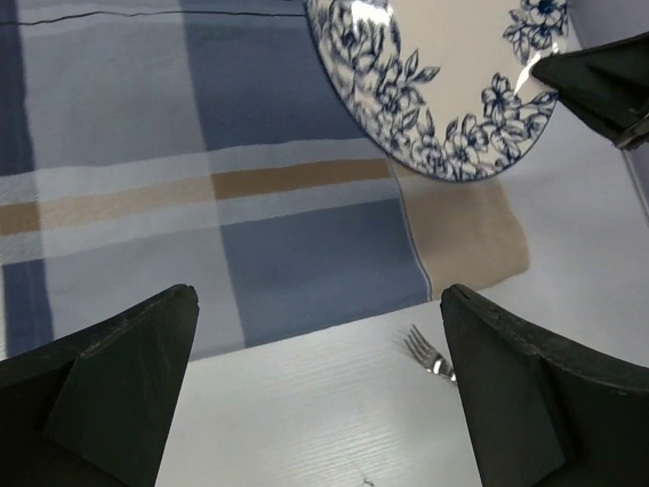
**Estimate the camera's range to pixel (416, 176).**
531 mm

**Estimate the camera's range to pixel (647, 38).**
300 mm

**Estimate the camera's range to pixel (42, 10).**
440 mm

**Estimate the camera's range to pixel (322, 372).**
435 mm

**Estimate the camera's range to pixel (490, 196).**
558 mm

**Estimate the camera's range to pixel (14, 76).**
416 mm

